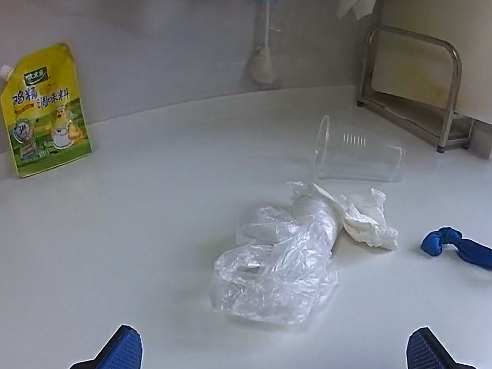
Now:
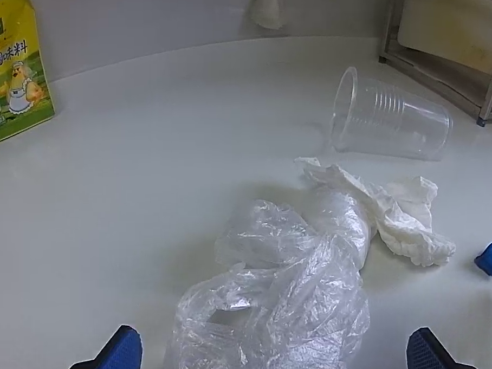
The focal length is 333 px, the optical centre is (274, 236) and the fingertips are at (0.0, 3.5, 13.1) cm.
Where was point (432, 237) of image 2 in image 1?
[379, 225]
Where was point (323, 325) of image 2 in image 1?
[305, 275]
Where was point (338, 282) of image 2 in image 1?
[314, 251]
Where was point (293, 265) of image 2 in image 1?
[285, 241]
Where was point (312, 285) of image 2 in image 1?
[298, 251]
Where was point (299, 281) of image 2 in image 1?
[289, 249]
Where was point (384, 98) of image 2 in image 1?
[350, 136]
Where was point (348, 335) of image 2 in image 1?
[322, 284]
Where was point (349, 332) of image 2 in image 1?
[322, 282]
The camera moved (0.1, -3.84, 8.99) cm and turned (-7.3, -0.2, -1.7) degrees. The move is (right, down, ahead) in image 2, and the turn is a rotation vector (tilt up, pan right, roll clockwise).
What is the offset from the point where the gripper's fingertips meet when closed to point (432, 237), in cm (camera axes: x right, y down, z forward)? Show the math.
In image 1: (379, 225)
Lens distortion: too large to triangulate
Estimated depth ≈ 17.2 cm
Right of the camera ≈ 8.8 cm
Down from the camera ≈ 0.1 cm
Offset = (right, down, depth) - fingertips = (8.8, 0.1, 17.2) - (0.0, 3.5, 13.1) = (8.8, -3.4, 4.1) cm
Between the fingers? no
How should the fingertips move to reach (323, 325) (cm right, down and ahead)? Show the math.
In image 1: (305, 275)
Lens distortion: small
Corrected for the turn = (305, 275) rotated by (7.3, 0.2, 1.7) degrees = (305, 233)
Disparity in y = 233 - 325 = -92 px
Pixels from centre = 233 - 236 = -3 px
Depth = (focal length × move down - pixels from centre × move ahead) / disparity = (333 × (-3.84) - (-3) × 8.99) / (-92) = (-1278.72 - (-26.97)) / (-92) = -1251.75 / (-92) = 13.6 cm
Right of the camera ≈ 2.1 cm
Down from the camera ≈ 3.8 cm
Offset = (right, down, depth) - fingertips = (2.1, 3.8, 13.6) - (0.0, 3.5, 13.1) = (2.1, 0.3, 0.5) cm
Between the fingers? maybe
